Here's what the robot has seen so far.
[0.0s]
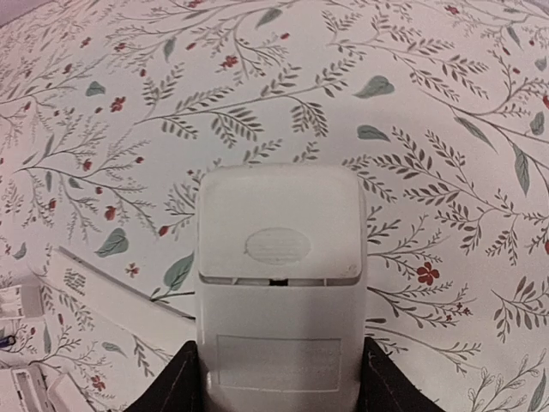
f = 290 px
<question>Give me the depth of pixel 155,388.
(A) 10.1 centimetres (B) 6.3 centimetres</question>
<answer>B</answer>
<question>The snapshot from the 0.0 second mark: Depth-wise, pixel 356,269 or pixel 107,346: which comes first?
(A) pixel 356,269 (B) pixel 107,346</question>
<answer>A</answer>
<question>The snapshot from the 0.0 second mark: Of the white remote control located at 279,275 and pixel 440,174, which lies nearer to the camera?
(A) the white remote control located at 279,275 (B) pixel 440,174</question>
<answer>A</answer>
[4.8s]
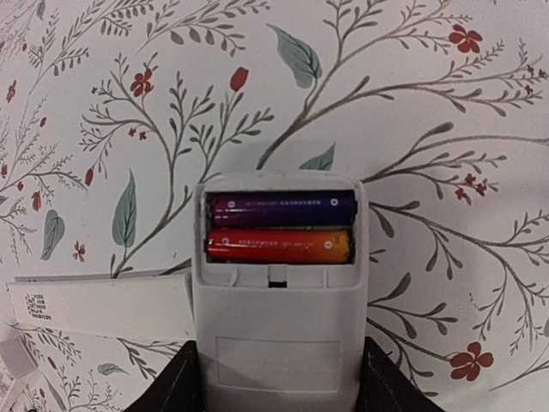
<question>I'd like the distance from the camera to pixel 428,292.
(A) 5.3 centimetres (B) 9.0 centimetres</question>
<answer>B</answer>
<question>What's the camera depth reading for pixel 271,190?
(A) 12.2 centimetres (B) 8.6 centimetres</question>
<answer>B</answer>
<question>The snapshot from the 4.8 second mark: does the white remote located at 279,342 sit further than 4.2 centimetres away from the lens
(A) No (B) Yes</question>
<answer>B</answer>
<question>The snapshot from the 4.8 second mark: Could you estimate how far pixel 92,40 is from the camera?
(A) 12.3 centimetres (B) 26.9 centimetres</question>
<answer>A</answer>
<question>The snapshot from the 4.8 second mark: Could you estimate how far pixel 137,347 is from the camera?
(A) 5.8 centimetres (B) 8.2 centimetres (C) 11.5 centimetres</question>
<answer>C</answer>
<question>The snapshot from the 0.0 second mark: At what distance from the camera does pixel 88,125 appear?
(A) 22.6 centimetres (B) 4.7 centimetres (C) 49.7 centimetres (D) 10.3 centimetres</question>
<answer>A</answer>
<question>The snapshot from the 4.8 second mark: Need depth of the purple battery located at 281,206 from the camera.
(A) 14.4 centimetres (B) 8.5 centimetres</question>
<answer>B</answer>
